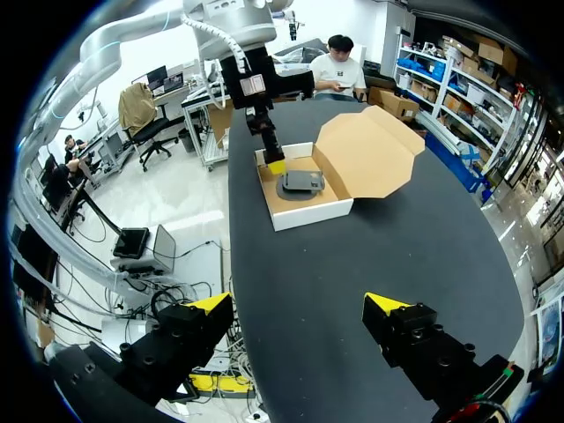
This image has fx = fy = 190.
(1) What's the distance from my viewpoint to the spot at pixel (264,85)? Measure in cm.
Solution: 17.2 cm.
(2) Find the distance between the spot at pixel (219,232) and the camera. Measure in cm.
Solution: 118.9 cm.
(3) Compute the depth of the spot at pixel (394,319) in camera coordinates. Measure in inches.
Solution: 2.7 in.
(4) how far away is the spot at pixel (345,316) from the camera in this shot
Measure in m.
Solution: 0.236 m.
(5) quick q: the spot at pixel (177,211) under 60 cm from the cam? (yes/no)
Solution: No.
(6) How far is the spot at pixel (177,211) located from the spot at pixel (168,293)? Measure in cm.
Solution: 77.5 cm.
